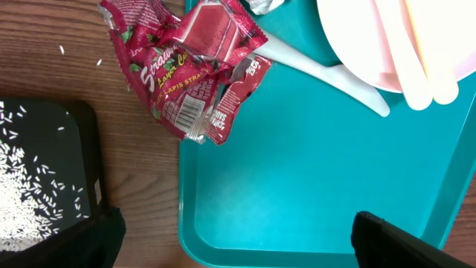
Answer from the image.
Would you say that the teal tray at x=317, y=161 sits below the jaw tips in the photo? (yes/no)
no
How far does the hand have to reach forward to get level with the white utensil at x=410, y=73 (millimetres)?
about 131 mm
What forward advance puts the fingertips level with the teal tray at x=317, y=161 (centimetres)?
about 14.3 cm
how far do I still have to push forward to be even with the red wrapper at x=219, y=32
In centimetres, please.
about 12.4 cm
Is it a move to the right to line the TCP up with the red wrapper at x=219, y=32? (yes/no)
no
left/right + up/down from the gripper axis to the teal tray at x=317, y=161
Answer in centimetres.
8.3 cm to the right, then 6.3 cm down
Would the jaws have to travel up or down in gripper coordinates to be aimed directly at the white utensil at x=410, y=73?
up
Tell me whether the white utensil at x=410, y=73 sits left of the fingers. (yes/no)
no
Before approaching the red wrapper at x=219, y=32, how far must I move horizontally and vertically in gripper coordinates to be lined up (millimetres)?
14 mm to the left, then 61 mm up
